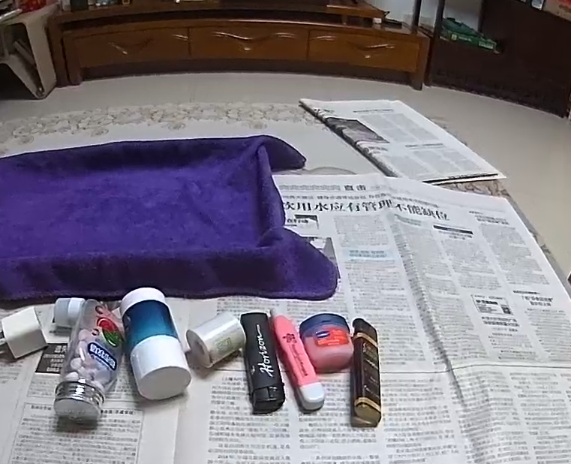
Could you check which is nearer to the camera, the surface at [162, 364] or the surface at [319, 256]? Reply in plain English.
=> In this photo, of the surface at [162, 364] and the surface at [319, 256], the one closer to the camera is the surface at [162, 364].
If you stretched a string from the purple towel at [117, 218] straight to the surface at [319, 256], how long would it be in centimetres? A rough figure will do. Reply in plain English.
=> Straight-line distance, the purple towel at [117, 218] to the surface at [319, 256]: 20 cm.
What is the distance between the camera and the purple towel at [117, 218] in centimetres? A rough figure will do. Reply in plain English.
=> The camera depth at the purple towel at [117, 218] is 43 cm.
Are the camera and the surface at [491, 149] less than 80 cm apart? (yes/no)
=> No.
Q: distance between the surface at [178, 31] and the surface at [241, 443] in centimetres? A rough figure will do. Reply in plain English.
=> The surface at [178, 31] and the surface at [241, 443] sit about 213 cm from each other.
How much extra distance from the camera does the surface at [57, 343] have compared with the surface at [241, 443] in centimetres? A rough figure will do. Reply in plain English.
=> Compared with the surface at [241, 443], the surface at [57, 343] is farther from the lens by 5 cm.
How much distance separates the camera from the surface at [178, 31] in centimetres? A rough figure will do. Reply in plain English.
=> The surface at [178, 31] has a depth from the camera of 202 cm.
